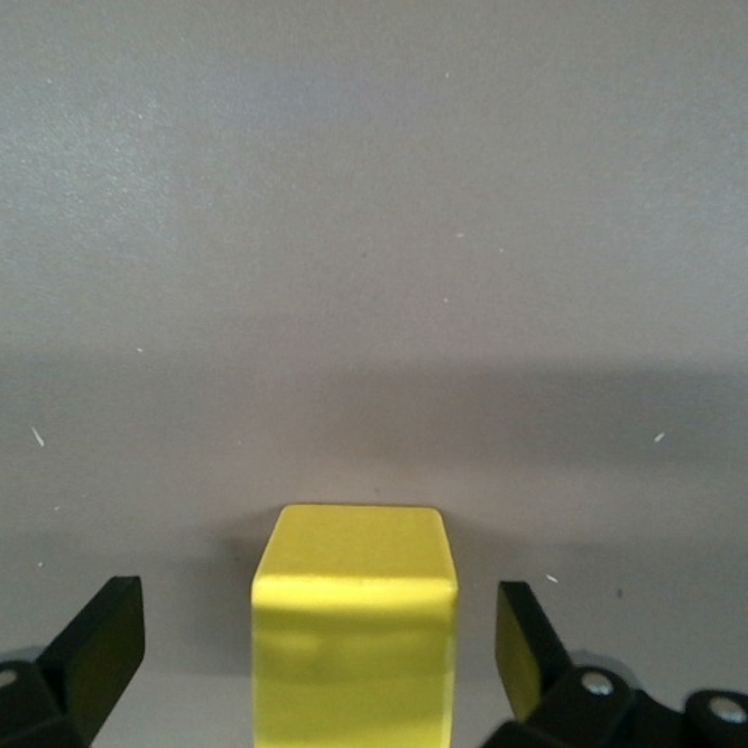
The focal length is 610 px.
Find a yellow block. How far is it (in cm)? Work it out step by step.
Location: (356, 585)
Endpoints: (253, 626), (455, 626)
Apparent size = 455 - 253 = 202 px
Real size ≈ 4.9 cm
Distance = focal length * real size / apparent size = 610 * 4.9 / 202 = 14.8 cm
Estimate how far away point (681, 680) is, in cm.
19.8
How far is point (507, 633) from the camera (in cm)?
13.7
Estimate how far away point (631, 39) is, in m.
0.17
